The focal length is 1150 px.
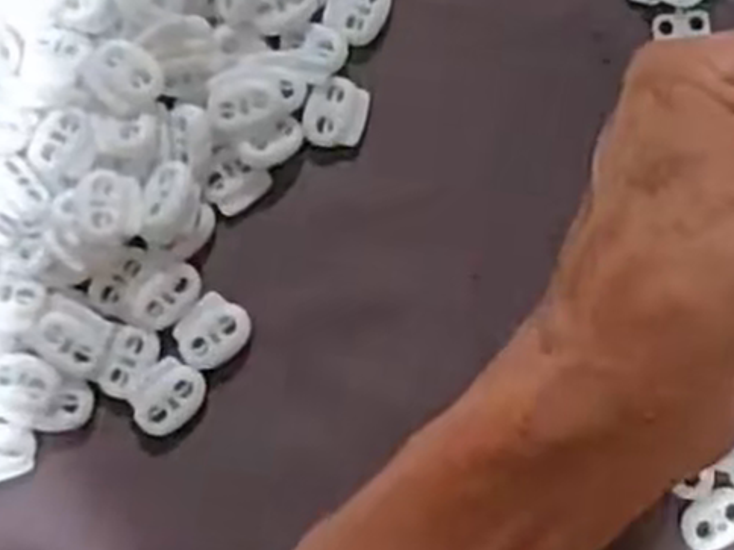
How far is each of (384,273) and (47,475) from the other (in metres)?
0.12

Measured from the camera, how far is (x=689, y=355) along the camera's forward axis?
0.22 metres

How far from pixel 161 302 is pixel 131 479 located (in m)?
0.05

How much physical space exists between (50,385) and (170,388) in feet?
0.11

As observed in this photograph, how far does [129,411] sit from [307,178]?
8.7 cm

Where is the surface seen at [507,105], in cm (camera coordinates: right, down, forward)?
(4.5, -5.4, 36.1)

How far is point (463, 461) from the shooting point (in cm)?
23.3

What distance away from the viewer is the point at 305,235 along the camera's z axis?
361 mm

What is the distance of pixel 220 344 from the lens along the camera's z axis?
35.6 centimetres

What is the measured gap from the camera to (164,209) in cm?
34.1

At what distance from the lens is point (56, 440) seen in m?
0.36

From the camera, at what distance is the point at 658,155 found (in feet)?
0.75

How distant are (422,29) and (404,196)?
2.10 inches

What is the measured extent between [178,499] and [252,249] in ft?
0.25

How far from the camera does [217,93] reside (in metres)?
0.35

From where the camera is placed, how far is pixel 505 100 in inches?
14.23

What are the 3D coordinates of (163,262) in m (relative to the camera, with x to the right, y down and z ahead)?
(-0.061, -0.004, 0.354)

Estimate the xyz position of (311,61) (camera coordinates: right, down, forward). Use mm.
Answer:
(-17, -66, 350)
